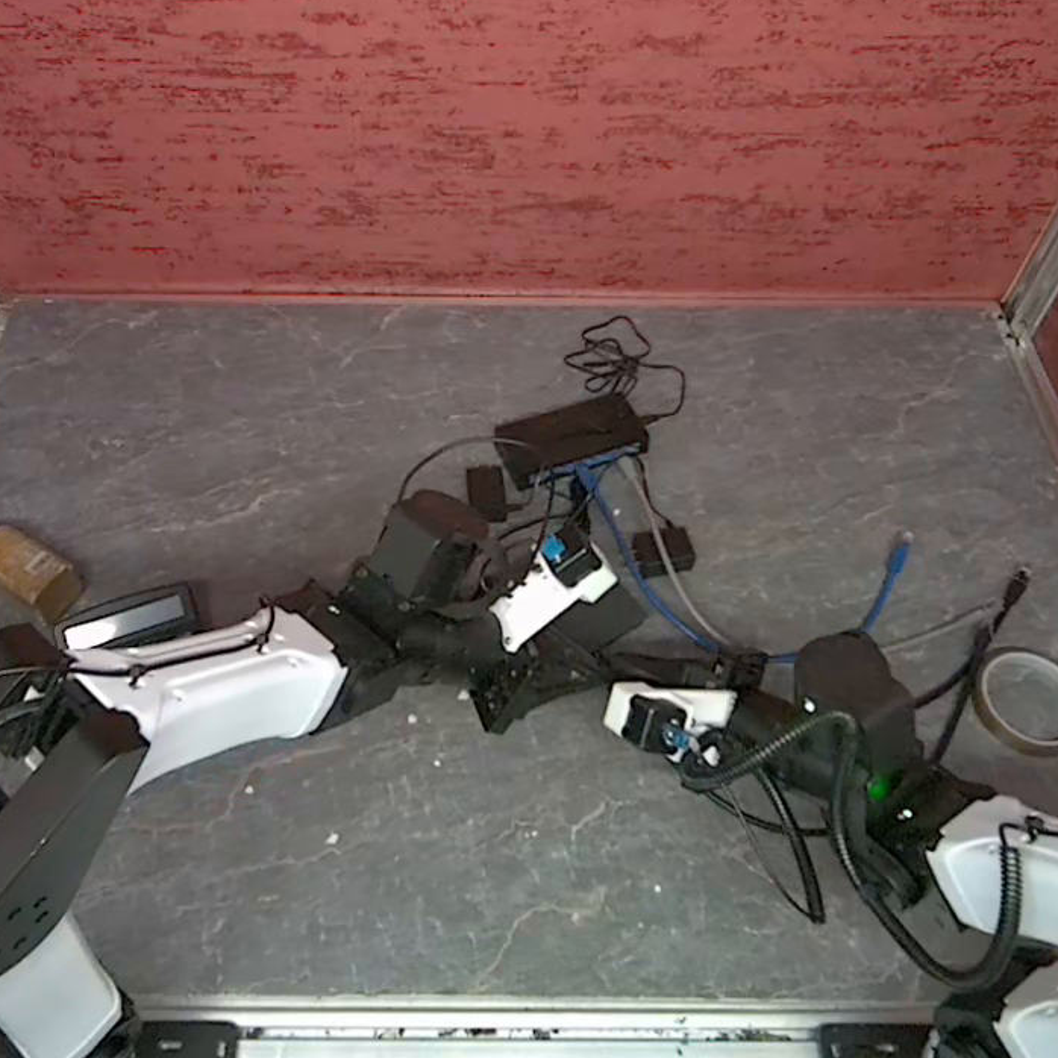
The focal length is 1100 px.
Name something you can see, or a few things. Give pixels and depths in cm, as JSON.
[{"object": "black power adapter with cable", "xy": [611, 352], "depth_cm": 119.2}, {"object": "glass jar with brown contents", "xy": [34, 576], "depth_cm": 95.5}]
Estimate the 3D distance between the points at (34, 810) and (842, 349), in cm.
99.6
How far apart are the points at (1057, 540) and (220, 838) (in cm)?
81.7
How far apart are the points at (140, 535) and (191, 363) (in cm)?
22.0
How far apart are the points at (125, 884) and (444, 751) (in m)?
0.267
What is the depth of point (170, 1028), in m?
0.771
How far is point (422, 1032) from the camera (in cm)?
78.7
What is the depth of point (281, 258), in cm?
123.0
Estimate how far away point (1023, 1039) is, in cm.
62.8
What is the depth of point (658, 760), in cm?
90.4
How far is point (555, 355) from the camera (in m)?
1.199
